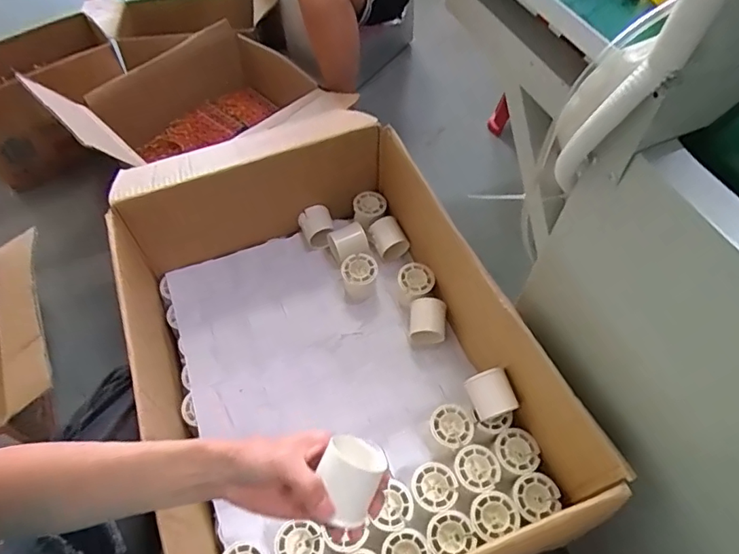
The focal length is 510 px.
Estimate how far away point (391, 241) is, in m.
0.818
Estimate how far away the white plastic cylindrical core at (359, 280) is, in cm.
80.7
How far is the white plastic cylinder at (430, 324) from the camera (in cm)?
75.8
